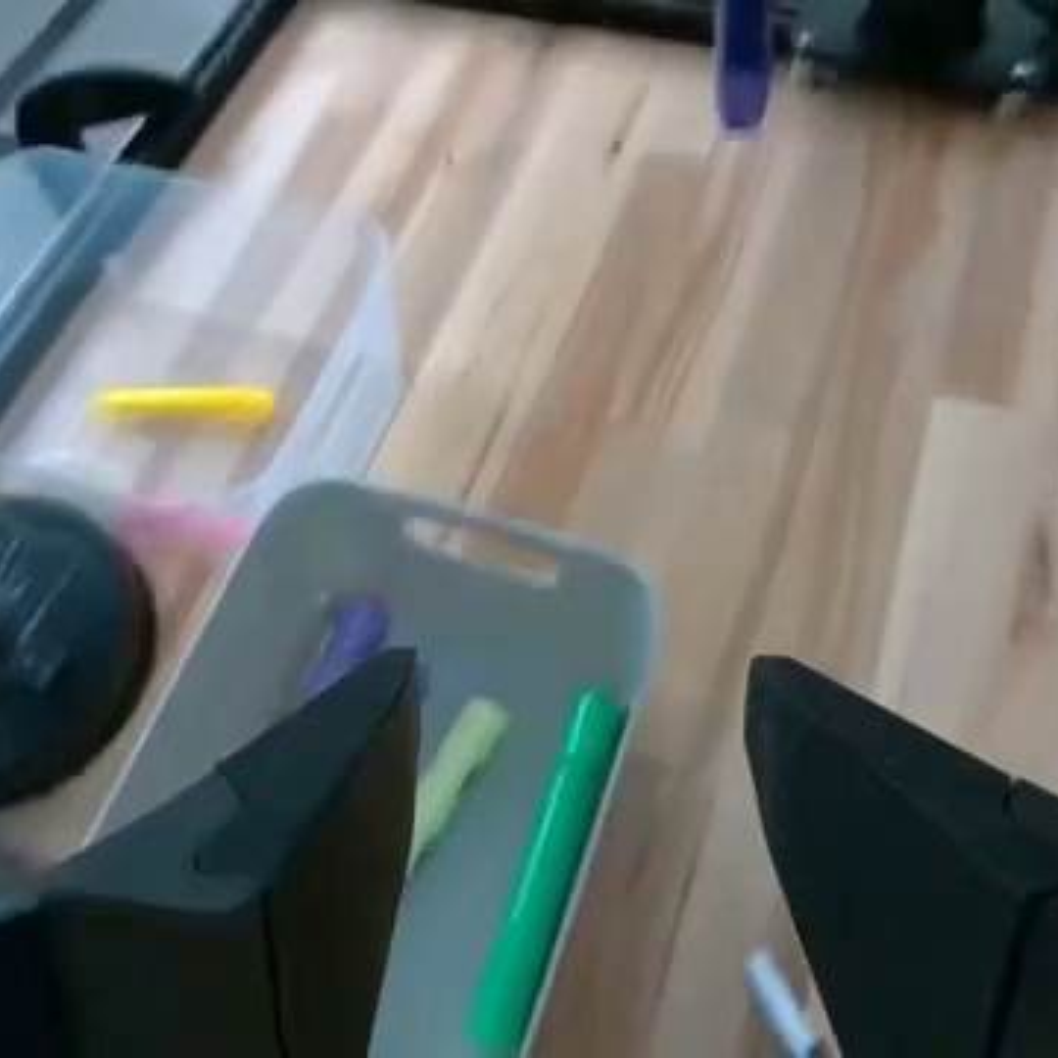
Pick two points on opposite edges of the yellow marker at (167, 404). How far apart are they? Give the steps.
Real span: about 8.6 cm
Edge pixels: (92, 404), (274, 404)
Apparent span = 274 - 92 = 182 px
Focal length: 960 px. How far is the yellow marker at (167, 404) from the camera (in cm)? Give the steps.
Distance = focal length * real span / apparent span = 960 * 8.6 / 182 = 45.4 cm
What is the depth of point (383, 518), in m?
0.331
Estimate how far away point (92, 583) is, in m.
0.370
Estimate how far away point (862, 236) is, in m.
0.459
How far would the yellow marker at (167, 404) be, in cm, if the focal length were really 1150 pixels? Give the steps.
Distance = focal length * real span / apparent span = 1150 * 8.6 / 182 = 54.3 cm
